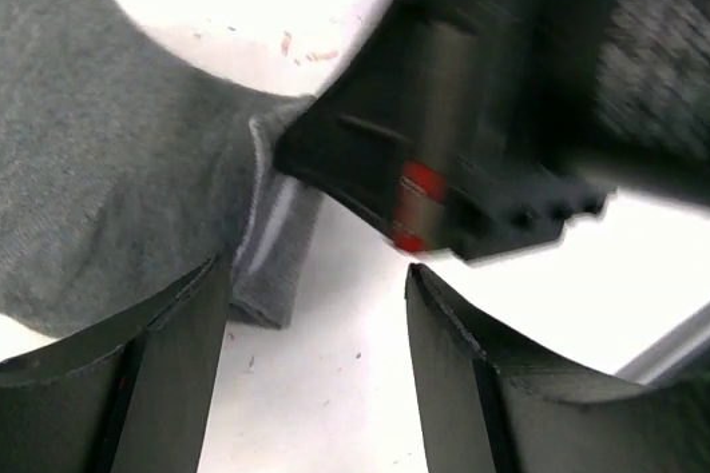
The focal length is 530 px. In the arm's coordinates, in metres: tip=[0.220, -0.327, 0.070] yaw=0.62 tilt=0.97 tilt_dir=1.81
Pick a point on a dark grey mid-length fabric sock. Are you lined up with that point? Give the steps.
Dark grey mid-length fabric sock: pixel (86, 163)
Where the gripper would land if lowered straight down: (253, 254)
Gap right in the picture ≈ -0.057 m
Gap up in the picture ≈ 0.032 m
Picture right, in the arm's axes = (cos(yaw), sin(yaw)) = (cos(0.62), sin(0.62)) = (0.814, 0.581)
Picture up, in the arm's axes = (-sin(yaw), cos(yaw)) = (-0.581, 0.814)
Move = gap right × picture right + gap up × picture up = -0.057 × (0.814, 0.581) + 0.032 × (-0.581, 0.814) = (-0.065, -0.007) m
Target = tip + move = (0.220, -0.327) + (-0.065, -0.007) = (0.155, -0.334) m
Length of the move = √((-0.065)² + (-0.007)²) = 0.065 m
Lined up (within 0.02 m)? 0.065 ≥ 0.02, so no
